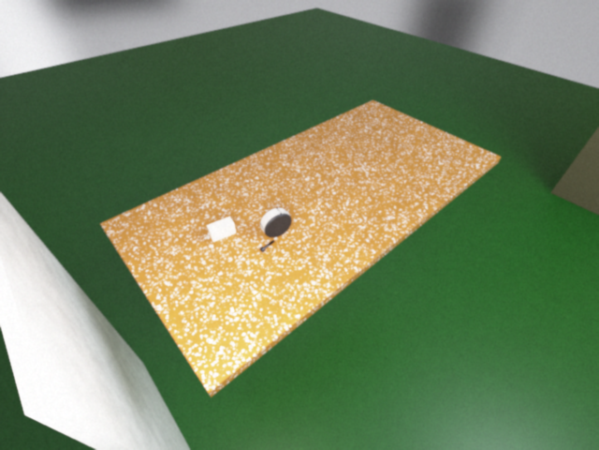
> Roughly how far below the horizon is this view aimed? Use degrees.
46
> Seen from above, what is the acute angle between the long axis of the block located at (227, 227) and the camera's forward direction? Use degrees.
58
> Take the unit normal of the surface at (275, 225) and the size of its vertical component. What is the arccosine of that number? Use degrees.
89
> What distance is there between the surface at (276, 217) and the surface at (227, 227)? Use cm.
15
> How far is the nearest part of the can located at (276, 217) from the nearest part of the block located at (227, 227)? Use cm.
7
